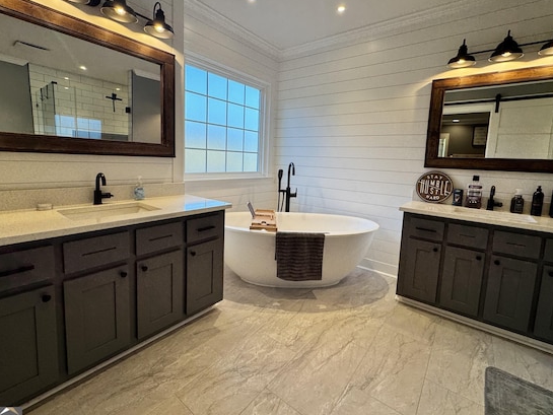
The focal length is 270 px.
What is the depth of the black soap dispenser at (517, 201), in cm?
235.2
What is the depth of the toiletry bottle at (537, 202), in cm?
226.6
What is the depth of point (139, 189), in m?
2.176
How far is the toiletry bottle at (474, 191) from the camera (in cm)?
255.7
